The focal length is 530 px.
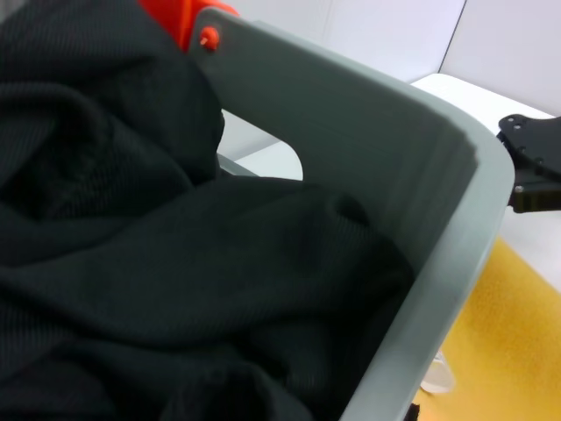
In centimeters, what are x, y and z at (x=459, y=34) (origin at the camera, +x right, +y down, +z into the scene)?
(26.8, -25.8, 78.1)

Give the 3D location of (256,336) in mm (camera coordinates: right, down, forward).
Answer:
(-5, 31, 135)

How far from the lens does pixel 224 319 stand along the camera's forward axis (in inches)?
5.37

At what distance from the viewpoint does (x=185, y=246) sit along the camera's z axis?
158 millimetres

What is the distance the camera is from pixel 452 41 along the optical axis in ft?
2.59

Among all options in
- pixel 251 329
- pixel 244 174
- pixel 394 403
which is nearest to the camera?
pixel 394 403

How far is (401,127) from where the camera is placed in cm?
17.2

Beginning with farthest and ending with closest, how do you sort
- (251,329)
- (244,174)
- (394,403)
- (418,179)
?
(244,174), (418,179), (251,329), (394,403)

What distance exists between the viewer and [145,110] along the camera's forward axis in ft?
0.59

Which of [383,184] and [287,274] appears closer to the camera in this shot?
[287,274]

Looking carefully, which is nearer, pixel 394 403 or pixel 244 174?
pixel 394 403

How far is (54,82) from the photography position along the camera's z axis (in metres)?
0.16

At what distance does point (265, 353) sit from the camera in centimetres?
13.1

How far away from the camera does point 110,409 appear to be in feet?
0.43

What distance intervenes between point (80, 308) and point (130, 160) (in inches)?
2.13

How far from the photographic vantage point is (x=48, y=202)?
0.525ft

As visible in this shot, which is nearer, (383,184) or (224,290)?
(224,290)

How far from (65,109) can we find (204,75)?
65 millimetres

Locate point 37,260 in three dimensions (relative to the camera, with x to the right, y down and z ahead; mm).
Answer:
(-64, 13, 146)

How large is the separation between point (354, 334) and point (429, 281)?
36 mm

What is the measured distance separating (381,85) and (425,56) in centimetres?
63.0

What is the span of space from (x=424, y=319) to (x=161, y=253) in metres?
0.08

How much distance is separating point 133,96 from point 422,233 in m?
0.10
